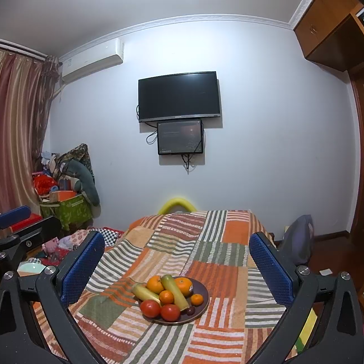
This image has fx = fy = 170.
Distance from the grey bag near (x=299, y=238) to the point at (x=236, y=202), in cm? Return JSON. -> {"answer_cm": 69.9}
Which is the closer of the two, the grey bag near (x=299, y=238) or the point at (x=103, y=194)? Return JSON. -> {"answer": "grey bag near (x=299, y=238)"}
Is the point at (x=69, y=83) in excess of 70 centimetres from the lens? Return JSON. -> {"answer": true}
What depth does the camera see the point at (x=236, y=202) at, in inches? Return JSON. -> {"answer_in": 60.2}
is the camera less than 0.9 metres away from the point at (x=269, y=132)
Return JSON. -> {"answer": false}
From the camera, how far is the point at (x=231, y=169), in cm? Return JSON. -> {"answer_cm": 148.7}
